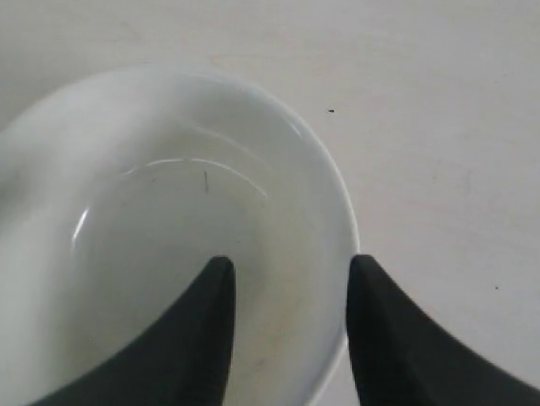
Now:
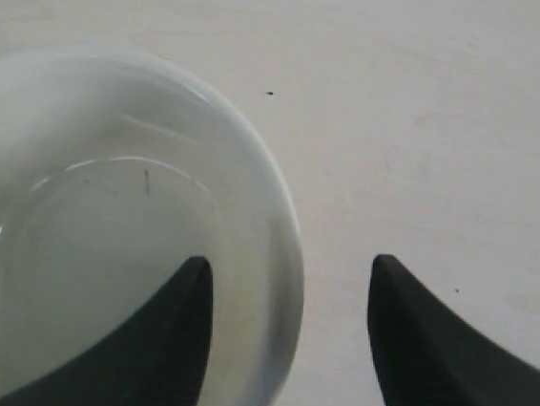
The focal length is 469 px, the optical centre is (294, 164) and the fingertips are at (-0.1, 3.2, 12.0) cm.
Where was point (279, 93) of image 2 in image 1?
[339, 110]
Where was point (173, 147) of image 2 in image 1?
[234, 152]
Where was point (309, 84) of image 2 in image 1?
[366, 103]
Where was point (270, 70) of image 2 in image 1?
[332, 90]
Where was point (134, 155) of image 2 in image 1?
[198, 157]
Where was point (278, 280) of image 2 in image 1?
[329, 270]
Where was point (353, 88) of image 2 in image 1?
[404, 108]
